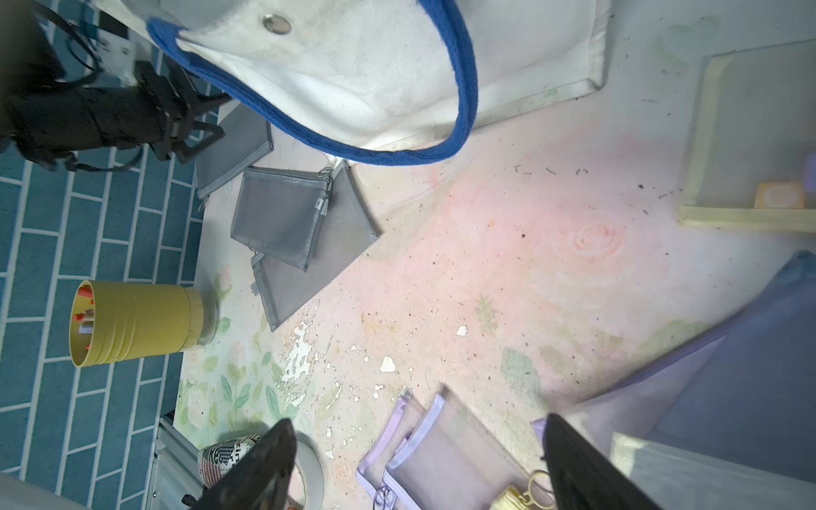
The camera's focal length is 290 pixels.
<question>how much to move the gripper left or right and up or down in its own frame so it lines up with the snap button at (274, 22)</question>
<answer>Move 6.8 cm to the left and 12.3 cm up.</answer>
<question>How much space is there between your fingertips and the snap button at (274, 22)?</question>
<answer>Close to 17.8 cm.</answer>
